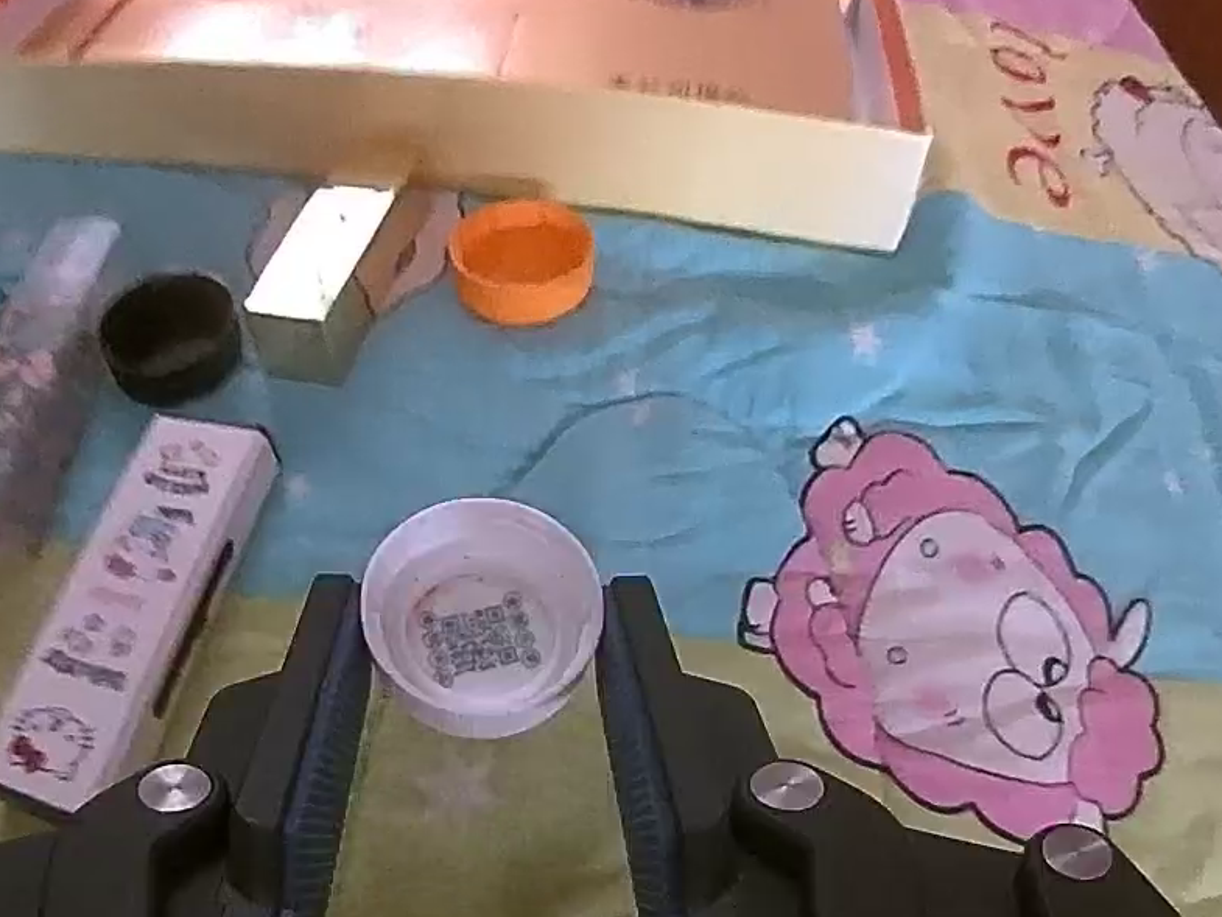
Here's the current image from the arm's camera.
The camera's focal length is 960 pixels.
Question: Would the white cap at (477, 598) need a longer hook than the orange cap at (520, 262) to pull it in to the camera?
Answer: No.

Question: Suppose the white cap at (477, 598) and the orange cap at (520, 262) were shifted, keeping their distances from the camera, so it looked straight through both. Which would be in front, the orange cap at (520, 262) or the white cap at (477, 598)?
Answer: The white cap.

